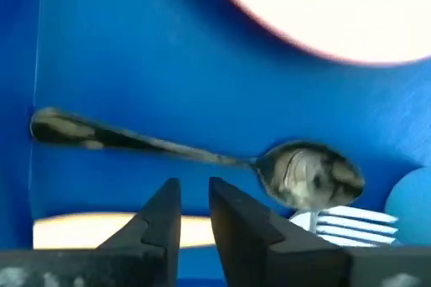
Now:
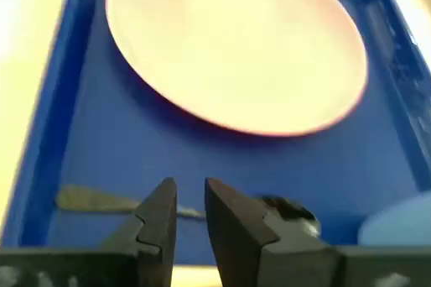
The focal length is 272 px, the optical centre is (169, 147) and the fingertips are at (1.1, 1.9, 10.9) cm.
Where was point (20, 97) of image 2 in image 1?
out of view
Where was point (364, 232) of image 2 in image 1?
[397, 193]
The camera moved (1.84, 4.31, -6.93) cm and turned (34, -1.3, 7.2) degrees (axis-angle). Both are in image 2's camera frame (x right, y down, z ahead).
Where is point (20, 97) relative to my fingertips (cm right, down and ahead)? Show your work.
Same point in image 1: out of view, so can't triangulate
Depth ≈ 20.5 cm
Right of the camera = (x - centre x) * depth / focal length = (20 - 169) * 20.5 / 272 = -11.2 cm
Down from the camera = (y - centre y) * depth / focal length = (97 - 147) * 20.5 / 272 = -3.8 cm
From the fingertips = (right, down, depth) - fingertips = (-11.2, -3.8, 20.5) - (1.1, 1.9, 10.9) = (-12.3, -5.7, 9.6) cm
Between the fingers? no
